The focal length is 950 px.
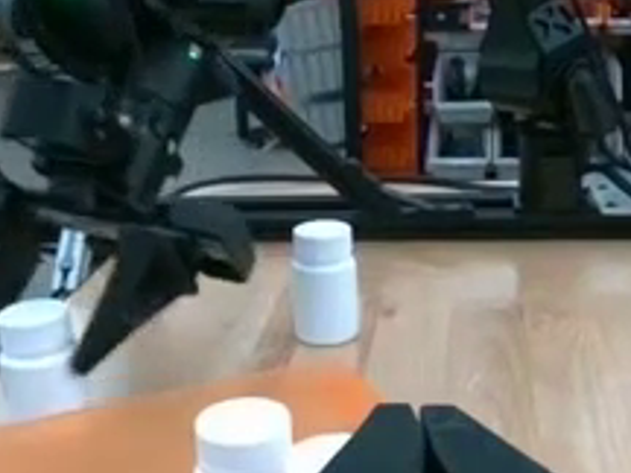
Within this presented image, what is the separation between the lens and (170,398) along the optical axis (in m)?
0.379

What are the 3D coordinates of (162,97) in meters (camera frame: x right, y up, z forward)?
(-0.084, 0.076, 0.523)

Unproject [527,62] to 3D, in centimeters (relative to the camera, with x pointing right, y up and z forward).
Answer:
(15.8, 12.9, 70.9)

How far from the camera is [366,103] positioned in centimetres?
240.7

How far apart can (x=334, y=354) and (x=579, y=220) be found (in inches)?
10.52

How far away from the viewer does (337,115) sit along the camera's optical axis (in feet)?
8.035

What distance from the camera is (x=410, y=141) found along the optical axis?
2399 mm

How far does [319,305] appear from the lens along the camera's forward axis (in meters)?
0.569

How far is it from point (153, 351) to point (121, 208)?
0.119 meters

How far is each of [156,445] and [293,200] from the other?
44.4 centimetres

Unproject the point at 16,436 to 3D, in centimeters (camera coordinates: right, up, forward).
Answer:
(-11.5, -7.7, 36.1)

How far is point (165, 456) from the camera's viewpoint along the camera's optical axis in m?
0.381

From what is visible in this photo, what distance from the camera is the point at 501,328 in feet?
1.915

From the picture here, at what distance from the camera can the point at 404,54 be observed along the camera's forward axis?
7.707 ft

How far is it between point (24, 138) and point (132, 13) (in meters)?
0.099

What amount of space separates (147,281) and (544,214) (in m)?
0.369

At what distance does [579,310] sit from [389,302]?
12.4cm

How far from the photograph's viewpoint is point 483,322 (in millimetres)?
595
